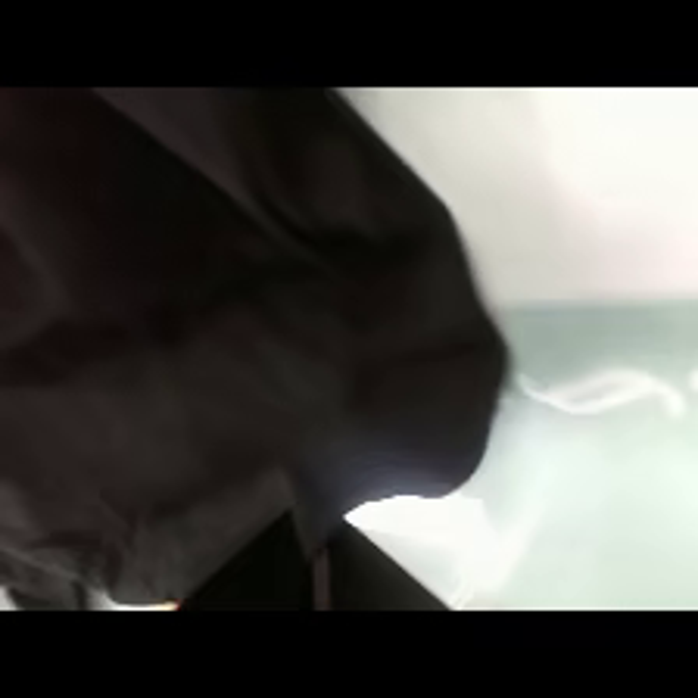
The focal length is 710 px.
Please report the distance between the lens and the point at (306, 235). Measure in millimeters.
180 millimeters
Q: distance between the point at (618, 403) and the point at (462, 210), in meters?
0.053 meters
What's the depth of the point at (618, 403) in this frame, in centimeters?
15.2 centimeters
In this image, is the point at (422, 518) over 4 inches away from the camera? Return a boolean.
True
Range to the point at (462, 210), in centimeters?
15.2 centimeters
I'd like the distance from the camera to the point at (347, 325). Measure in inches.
7.4 inches
